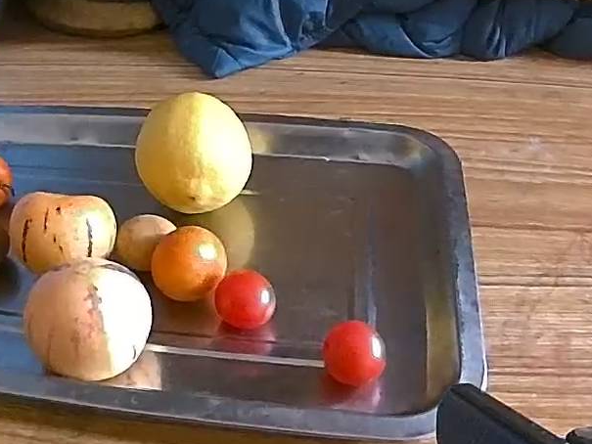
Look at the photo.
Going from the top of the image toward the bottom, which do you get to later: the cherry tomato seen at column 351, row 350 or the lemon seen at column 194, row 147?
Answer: the cherry tomato
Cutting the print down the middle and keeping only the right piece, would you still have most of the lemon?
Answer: no
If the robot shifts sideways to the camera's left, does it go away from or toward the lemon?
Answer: toward
